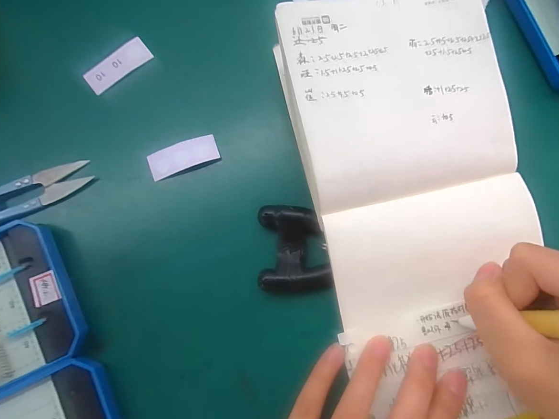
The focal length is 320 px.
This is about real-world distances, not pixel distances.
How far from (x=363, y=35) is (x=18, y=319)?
0.260m

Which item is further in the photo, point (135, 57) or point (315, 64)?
point (135, 57)

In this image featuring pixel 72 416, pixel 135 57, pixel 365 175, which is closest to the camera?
pixel 365 175

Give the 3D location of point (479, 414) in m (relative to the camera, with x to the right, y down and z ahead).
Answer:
(0.110, 0.112, 0.171)

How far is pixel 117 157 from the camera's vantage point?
224 mm

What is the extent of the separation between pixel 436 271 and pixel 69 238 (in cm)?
22.9

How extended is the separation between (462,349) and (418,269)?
0.050 metres

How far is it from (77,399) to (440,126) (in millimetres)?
260

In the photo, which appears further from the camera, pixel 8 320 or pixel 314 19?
pixel 8 320

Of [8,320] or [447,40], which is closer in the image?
[447,40]

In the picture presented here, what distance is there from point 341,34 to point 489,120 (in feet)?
0.326

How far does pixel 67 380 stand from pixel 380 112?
235 mm

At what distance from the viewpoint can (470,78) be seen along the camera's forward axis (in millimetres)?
183

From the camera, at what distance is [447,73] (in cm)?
18.2

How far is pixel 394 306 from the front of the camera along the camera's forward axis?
184 millimetres

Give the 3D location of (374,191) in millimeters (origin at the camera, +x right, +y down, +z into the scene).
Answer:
(53, -10, 175)

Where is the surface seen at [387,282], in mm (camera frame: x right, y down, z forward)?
(63, 42, 183)

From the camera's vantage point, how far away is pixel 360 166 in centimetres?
17.3

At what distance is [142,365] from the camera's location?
8.17 inches

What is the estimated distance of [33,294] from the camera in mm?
199

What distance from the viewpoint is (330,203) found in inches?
6.84

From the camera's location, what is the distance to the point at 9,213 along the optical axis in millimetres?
216

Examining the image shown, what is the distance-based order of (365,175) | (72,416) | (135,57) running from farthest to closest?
(135,57) → (72,416) → (365,175)
